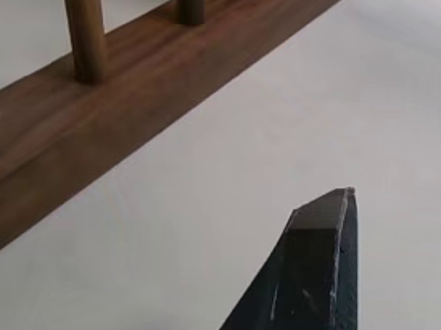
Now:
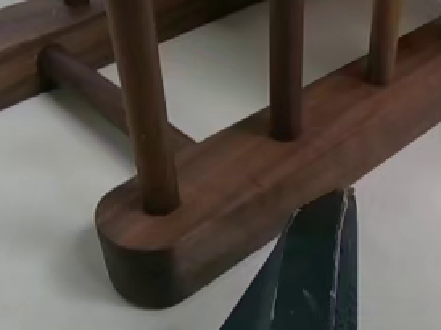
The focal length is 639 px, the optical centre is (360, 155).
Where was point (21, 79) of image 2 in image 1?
out of view
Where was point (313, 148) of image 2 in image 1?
[3, 166]
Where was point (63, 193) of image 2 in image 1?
out of view
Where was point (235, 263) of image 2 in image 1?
out of view
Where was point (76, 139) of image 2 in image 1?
out of view
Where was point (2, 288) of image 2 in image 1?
out of view
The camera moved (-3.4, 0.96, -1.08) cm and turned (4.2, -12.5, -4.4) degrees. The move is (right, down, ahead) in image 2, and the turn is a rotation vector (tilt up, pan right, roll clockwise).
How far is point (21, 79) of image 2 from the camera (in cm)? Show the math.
Same point in image 1: out of view, so can't triangulate
Depth: about 19.1 cm
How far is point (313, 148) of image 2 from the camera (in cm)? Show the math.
Same point in image 1: (3, 166)
Lens distortion: too large to triangulate
Depth: about 15.8 cm
